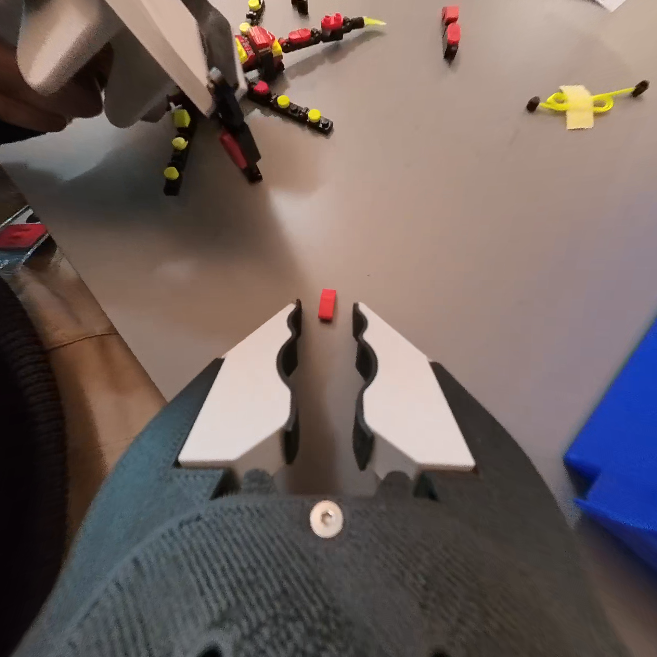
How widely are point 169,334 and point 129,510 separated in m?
0.121

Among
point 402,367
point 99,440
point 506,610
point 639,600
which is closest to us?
point 506,610

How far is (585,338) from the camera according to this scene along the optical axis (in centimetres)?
14.8

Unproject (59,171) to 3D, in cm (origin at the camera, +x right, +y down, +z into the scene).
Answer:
(-18.1, -10.5, 18.5)

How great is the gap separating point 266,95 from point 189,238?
11.1 centimetres

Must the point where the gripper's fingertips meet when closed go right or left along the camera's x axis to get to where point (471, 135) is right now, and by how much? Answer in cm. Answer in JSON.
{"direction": "right", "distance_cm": 9.3}

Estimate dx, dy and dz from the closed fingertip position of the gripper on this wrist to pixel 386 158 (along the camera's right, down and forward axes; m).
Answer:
(0.038, -0.095, 0.025)

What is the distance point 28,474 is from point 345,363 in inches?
7.63

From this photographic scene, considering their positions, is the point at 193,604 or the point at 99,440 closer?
the point at 193,604

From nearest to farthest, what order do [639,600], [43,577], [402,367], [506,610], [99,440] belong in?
[506,610] → [402,367] → [639,600] → [43,577] → [99,440]

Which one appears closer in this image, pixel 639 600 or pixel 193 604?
pixel 193 604

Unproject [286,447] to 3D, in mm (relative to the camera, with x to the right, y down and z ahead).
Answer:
(-11, 31, 72)

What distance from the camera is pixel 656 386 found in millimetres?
117

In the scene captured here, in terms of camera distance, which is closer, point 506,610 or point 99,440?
point 506,610

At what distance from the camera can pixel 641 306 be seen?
15.1 centimetres

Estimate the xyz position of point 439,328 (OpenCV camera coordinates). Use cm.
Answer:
(6.2, 0.0, 15.3)

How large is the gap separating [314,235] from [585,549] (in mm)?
208

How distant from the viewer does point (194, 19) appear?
0.279 feet

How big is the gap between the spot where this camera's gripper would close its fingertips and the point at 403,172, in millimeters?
100

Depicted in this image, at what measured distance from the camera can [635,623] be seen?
0.396 feet

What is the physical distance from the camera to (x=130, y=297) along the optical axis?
6.46 inches

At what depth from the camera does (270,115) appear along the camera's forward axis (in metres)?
0.189

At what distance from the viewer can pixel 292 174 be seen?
178mm

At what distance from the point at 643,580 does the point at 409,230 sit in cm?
20.1

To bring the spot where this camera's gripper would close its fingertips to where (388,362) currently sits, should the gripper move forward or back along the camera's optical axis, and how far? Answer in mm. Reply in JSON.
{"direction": "back", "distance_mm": 60}

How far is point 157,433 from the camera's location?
0.069 meters

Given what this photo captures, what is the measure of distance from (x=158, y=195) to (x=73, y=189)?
0.058m
